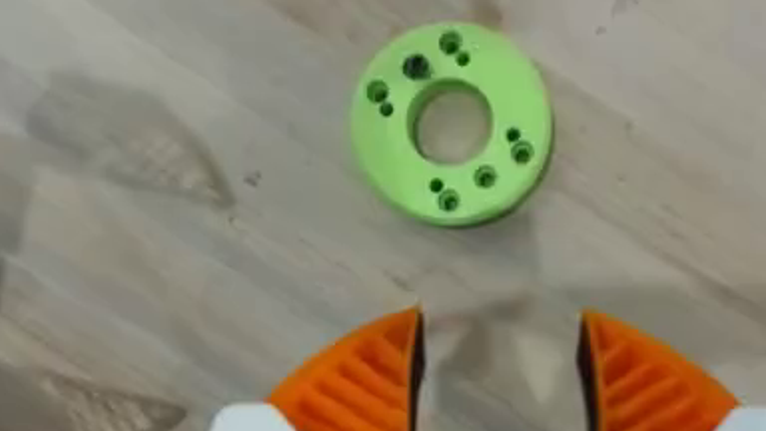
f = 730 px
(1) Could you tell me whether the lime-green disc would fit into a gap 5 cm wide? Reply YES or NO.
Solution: NO
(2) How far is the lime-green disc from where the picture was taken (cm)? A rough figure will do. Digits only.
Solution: 32
